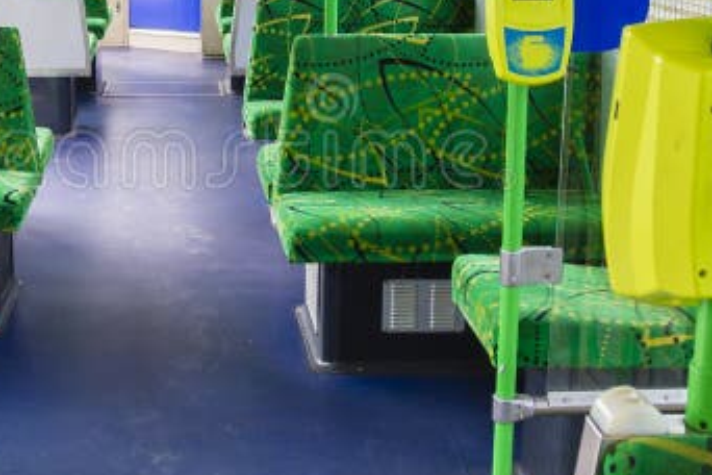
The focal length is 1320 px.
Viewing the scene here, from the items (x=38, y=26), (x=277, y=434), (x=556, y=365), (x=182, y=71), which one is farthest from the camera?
(x=182, y=71)

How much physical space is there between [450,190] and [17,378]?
152 cm

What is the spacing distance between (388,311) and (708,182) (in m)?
3.07

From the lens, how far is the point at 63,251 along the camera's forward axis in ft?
18.0

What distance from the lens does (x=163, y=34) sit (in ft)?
41.5

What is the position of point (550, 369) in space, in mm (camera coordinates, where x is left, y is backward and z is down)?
(-441, -3149, 300)

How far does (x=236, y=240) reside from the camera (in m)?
5.73

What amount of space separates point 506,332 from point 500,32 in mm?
668

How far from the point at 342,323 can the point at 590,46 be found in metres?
1.54

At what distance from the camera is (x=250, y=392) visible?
160 inches

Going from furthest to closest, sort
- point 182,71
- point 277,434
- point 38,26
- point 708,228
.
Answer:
point 182,71
point 38,26
point 277,434
point 708,228

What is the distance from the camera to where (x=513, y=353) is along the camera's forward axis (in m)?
2.83

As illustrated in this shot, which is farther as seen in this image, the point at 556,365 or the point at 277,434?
the point at 277,434

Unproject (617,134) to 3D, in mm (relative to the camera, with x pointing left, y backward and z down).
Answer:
(-245, -1285, -99)

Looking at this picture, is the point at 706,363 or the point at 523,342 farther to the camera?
the point at 523,342

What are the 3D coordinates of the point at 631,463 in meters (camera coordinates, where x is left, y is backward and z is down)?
(-0.24, -1.24, 0.20)

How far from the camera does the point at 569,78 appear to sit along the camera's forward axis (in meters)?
3.35

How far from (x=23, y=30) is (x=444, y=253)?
403cm

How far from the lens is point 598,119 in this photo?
3.28 meters

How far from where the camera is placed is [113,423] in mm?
3776

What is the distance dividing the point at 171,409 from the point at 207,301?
1.04 m

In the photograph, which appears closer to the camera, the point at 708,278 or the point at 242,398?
the point at 708,278

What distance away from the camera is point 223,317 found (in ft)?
15.5
